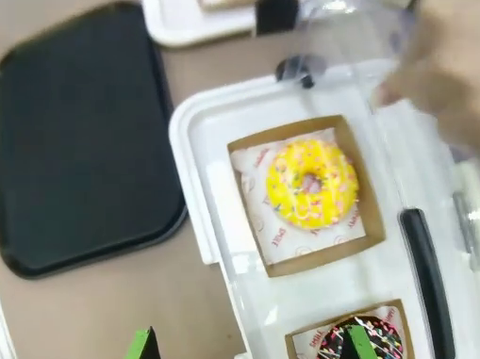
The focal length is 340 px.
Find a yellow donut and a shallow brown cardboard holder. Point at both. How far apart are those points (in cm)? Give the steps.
Yellow donut: pixel (321, 159), depth ~ 33.4 cm
Shallow brown cardboard holder: pixel (326, 255), depth ~ 34.7 cm
Gap in the image plane ~ 9.7 cm
Depth gap = 34.7 - 33.4 = 1.3 cm
Distance = sqrt(gap in the image plane**2 + depth gap**2) = sqrt(9.7**2 + 1.3**2) = 9.8 cm
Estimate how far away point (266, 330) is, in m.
0.354
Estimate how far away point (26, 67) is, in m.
0.362
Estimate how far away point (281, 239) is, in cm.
36.0
